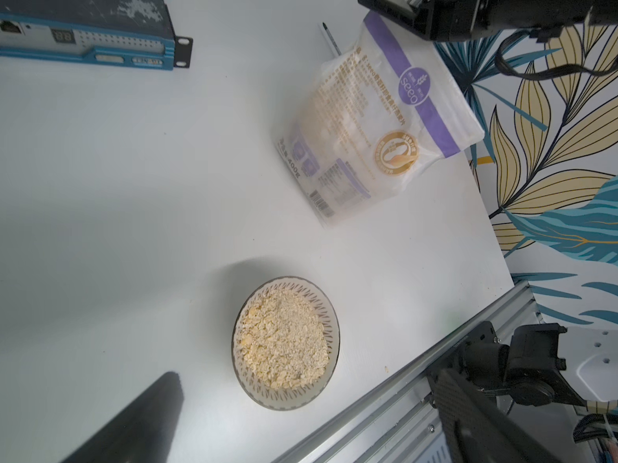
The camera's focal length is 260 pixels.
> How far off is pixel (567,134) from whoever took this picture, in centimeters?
The camera is 52.3 cm from pixel (567,134).
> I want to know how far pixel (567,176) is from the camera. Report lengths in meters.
It's about 0.535 m away.
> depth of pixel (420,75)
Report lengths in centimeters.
Around 22.9 cm.
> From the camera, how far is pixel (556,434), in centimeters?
52.0 cm.
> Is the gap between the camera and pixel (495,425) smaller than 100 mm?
Yes
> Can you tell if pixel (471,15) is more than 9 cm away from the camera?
Yes
